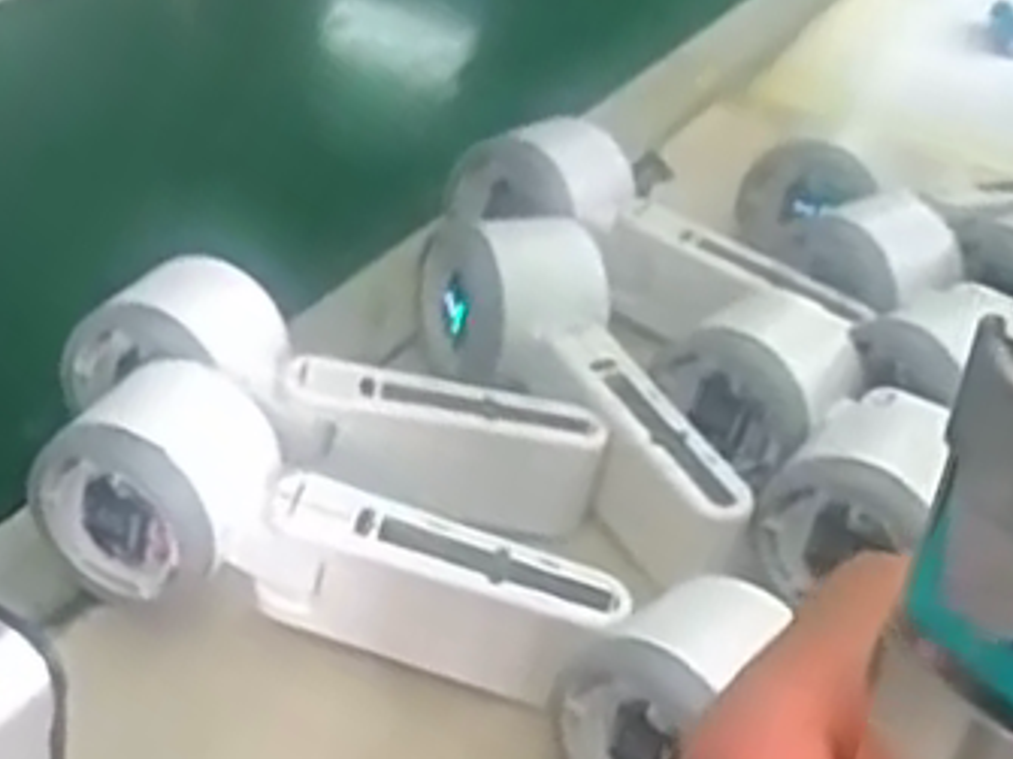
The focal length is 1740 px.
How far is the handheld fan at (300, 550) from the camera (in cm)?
50.1
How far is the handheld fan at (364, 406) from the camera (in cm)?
54.9
